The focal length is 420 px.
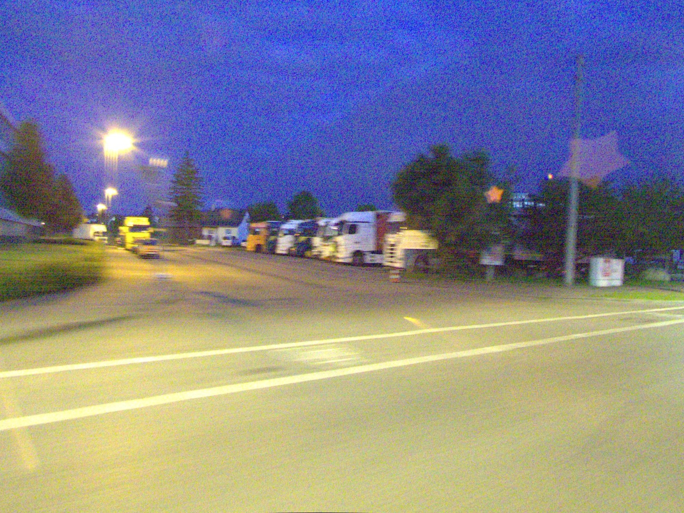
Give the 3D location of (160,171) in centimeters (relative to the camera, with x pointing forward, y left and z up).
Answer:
(1415, 623, 279)

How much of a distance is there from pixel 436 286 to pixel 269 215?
43064mm

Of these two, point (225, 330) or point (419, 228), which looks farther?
point (419, 228)

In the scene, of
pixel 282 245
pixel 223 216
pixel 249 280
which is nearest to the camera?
pixel 249 280

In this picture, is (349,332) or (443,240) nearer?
(349,332)

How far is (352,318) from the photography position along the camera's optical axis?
9737mm

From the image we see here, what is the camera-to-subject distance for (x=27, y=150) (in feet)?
85.2

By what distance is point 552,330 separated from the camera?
8.93m

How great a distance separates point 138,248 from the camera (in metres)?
34.4

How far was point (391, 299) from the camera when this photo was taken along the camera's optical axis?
13.8 metres

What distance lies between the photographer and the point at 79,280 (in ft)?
38.1

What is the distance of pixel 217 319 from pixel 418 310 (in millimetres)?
5425

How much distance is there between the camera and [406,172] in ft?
70.2

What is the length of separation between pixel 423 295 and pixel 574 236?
35.7 feet

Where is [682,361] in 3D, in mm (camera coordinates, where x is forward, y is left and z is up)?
(6599, -5126, -1523)

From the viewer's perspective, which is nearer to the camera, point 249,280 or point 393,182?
point 249,280

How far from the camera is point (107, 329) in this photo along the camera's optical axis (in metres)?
7.59

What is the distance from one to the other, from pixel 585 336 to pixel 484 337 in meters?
2.09

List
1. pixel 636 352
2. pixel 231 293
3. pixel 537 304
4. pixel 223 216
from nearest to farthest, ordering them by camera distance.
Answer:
pixel 636 352, pixel 231 293, pixel 537 304, pixel 223 216

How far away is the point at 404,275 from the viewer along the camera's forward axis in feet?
74.7

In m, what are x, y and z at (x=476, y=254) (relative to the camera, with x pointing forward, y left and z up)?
(25.26, -7.91, 0.11)

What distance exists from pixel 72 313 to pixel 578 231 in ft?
81.9

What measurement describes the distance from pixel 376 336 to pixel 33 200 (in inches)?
1068
